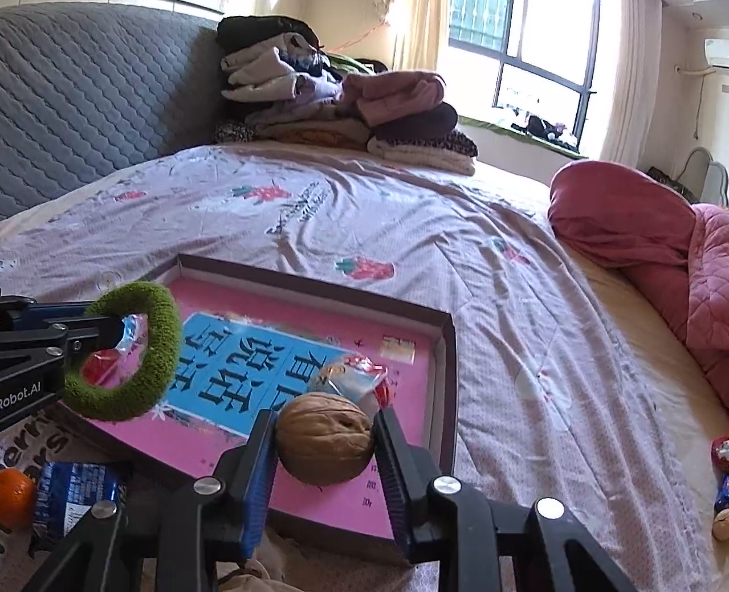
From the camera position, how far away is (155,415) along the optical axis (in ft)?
0.663

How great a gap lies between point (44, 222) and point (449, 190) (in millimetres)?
859

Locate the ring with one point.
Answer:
[127, 353]

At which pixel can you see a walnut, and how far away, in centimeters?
[326, 439], 9.6 centimeters

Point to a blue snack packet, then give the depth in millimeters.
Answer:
(76,493), 117 millimeters

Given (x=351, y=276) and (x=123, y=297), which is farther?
(x=351, y=276)

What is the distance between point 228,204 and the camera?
54.7 centimetres

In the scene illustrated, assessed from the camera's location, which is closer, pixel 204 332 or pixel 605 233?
pixel 204 332

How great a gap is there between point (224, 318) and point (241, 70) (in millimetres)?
1227

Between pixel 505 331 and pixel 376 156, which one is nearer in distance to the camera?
pixel 505 331

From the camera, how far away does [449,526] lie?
0.202 feet

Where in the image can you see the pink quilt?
(720, 285)

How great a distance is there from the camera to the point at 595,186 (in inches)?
25.58

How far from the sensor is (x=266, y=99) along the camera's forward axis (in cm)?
110.9

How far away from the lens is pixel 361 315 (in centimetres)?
34.1

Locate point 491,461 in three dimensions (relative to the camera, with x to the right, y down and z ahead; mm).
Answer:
(94, 115, 219)

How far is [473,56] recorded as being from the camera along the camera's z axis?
8.607ft

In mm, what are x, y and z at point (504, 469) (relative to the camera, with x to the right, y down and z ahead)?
(103, 119, 213)

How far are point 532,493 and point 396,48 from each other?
2802 mm

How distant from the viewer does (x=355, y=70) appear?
1.578m

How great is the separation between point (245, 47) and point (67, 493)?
1556 mm
